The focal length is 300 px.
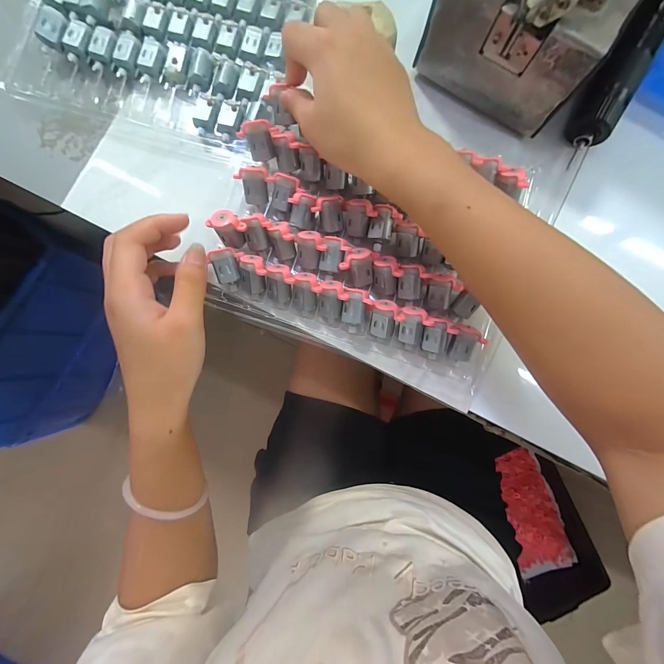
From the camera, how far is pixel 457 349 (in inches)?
9.52

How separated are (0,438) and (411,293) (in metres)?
1.04

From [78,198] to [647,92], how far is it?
53.0 centimetres

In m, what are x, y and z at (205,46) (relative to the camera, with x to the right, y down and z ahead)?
(-0.112, -0.253, 0.265)

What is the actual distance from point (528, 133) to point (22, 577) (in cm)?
186.8

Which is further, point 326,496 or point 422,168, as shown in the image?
point 326,496

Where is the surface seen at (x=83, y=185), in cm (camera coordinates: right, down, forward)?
(-22.2, -13.0, 26.6)

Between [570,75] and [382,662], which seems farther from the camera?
[570,75]

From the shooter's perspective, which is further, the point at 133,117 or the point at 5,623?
the point at 5,623

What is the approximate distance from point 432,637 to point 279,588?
131mm

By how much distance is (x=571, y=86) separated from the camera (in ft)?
0.72

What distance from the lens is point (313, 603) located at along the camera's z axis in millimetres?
233

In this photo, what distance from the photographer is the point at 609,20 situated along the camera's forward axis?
0.646ft

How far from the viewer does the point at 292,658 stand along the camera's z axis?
0.19 metres

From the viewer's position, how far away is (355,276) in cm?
24.1

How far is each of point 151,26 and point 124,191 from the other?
0.478 feet

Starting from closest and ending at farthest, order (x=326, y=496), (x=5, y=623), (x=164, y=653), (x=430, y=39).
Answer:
(x=164, y=653) < (x=430, y=39) < (x=326, y=496) < (x=5, y=623)

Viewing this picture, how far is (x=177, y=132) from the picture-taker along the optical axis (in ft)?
0.89

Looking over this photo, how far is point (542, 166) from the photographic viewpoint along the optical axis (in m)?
0.27

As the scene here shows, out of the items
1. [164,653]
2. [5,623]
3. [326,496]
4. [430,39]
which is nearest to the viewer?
[164,653]

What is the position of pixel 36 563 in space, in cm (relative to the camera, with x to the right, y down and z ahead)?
(-110.1, 86.0, 111.2)

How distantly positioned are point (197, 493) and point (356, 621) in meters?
0.15

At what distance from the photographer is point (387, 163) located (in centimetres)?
17.6
